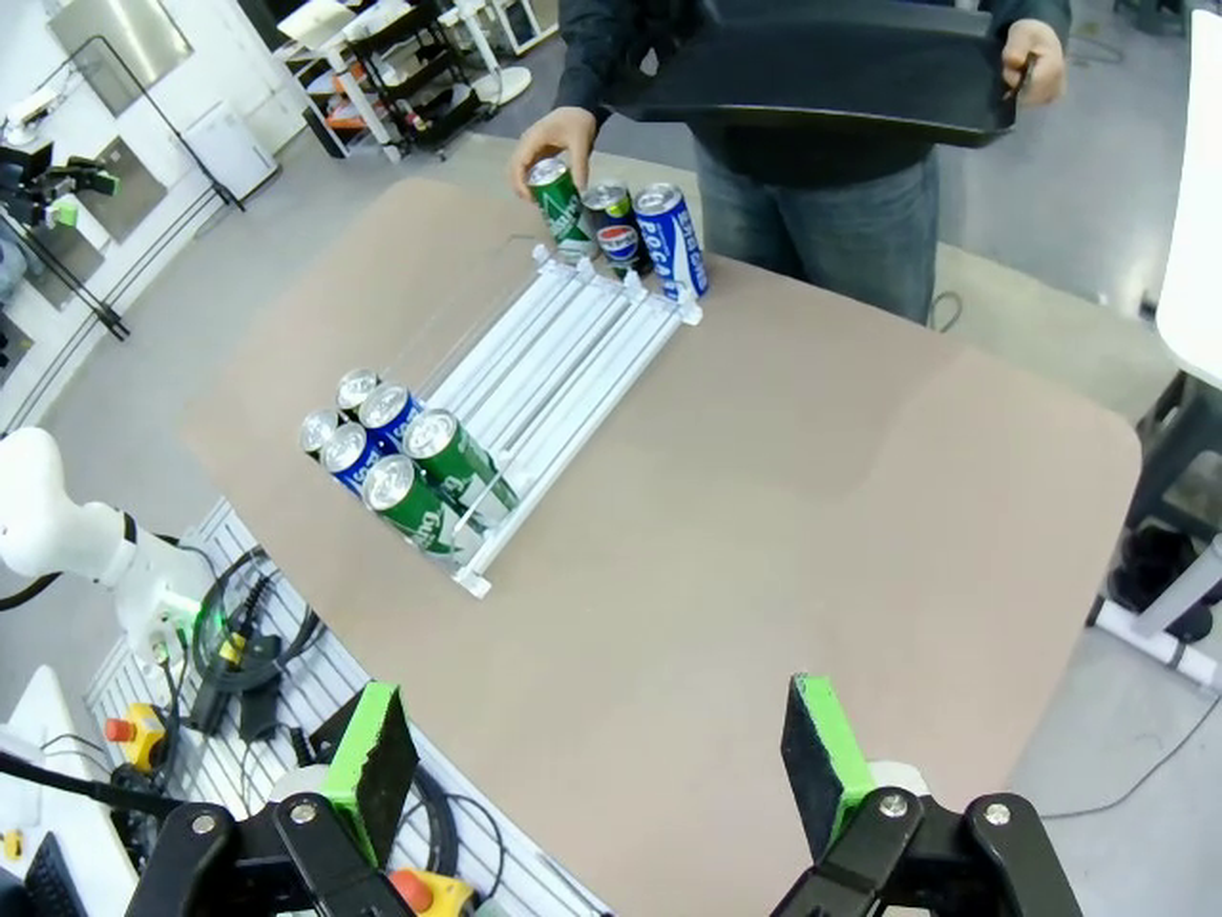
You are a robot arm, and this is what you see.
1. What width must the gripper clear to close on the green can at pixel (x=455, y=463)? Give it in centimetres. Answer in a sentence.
The green can at pixel (x=455, y=463) measures 5.1 centimeters across.
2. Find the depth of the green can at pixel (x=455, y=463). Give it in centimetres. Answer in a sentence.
Seen from the camera, the green can at pixel (x=455, y=463) lies at a depth of 57.8 centimeters.
